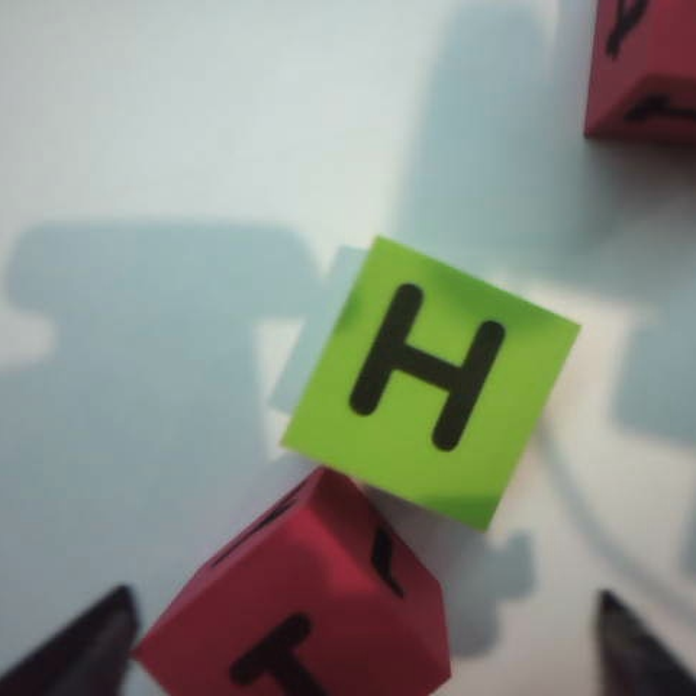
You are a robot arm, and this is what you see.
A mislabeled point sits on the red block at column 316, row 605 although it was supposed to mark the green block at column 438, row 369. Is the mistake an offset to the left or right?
Left
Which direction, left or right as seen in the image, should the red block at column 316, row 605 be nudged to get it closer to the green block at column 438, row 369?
Right
